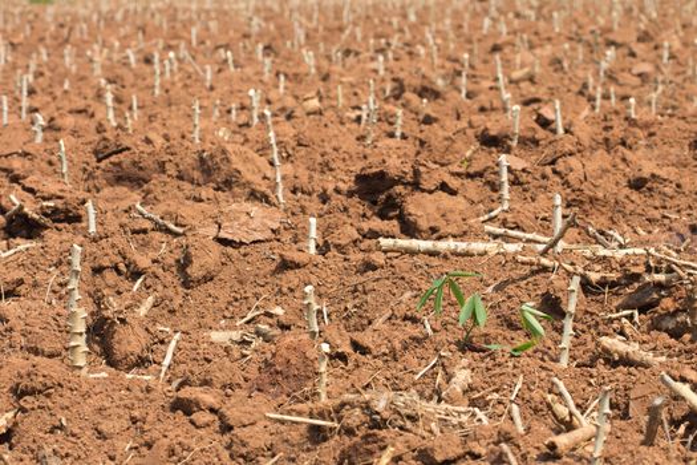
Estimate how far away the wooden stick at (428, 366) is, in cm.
313.1
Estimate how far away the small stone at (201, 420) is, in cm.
301.2
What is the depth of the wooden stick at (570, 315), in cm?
310.0
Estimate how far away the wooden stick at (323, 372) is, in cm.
295.9
